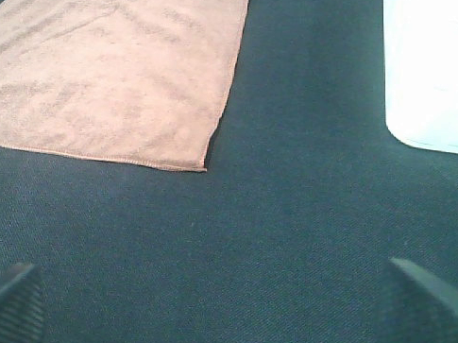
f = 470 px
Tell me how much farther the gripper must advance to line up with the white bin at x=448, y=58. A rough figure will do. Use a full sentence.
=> Only counting the approach direction, the white bin at x=448, y=58 is forward of the fingertip plane by 11 inches.
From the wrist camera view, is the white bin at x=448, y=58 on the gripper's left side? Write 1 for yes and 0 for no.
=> 0
